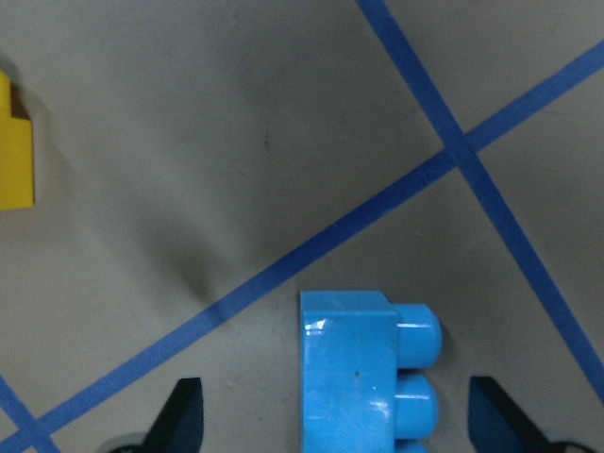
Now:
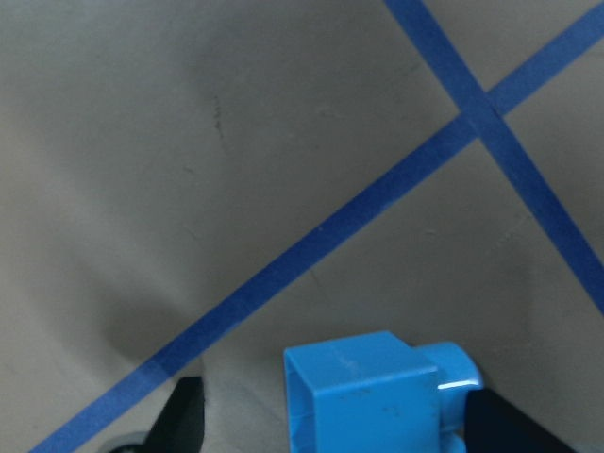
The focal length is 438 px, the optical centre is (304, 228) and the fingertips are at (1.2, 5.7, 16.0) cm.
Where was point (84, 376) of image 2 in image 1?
[151, 321]
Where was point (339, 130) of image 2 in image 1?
[354, 153]
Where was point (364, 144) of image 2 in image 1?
[372, 165]
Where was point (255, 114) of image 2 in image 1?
[294, 136]
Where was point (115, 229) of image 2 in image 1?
[184, 212]
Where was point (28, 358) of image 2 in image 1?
[110, 304]
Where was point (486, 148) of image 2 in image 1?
[462, 175]
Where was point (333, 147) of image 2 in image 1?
[349, 165]
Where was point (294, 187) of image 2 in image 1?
[319, 192]
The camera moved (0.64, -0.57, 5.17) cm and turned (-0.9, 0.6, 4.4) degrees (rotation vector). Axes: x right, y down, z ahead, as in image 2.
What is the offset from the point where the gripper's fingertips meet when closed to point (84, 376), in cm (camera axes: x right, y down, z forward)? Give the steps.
Same point in image 1: (151, 321)
Lens distortion: small
With the camera's turn undone = (151, 321) rotated by (0.9, -0.6, -4.4) degrees = (154, 326)
Shift in x = 154 - 84 = 70 px
Pixels from centre = 154 - 304 = -150 px
Depth = (focal length * move right - pixels from centre * move ahead) / shift = (438 * 0.64 - (-150) * 5.17) / 70 = (280.32 - (-775.5)) / 70 = 1055.82 / 70 = 15.1 cm
Right of the camera = (x - centre x) * depth / focal length = (84 - 304) * 15.1 / 438 = -7.6 cm
Down from the camera = (y - centre y) * depth / focal length = (376 - 228) * 15.1 / 438 = 5.1 cm
Offset = (right, down, depth) - fingertips = (-7.6, 5.1, 15.1) - (1.2, 5.7, 16.0) = (-8.8, -0.6, -0.9) cm
Would closing now pinch that exact spot? no
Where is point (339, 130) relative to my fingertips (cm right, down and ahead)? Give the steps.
Same point in image 1: (354, 153)
Lens distortion: small, but the parallax is too slight for a reliable depth
Estimated depth: about 14.4 cm
Right of the camera = (x - centre x) * depth / focal length = (339 - 304) * 14.4 / 438 = 1.2 cm
Down from the camera = (y - centre y) * depth / focal length = (130 - 228) * 14.4 / 438 = -3.2 cm
Offset = (right, down, depth) - fingertips = (1.2, -3.2, 14.4) - (1.2, 5.7, 16.0) = (0.0, -8.9, -1.6) cm
Would closing now pinch that exact spot? no
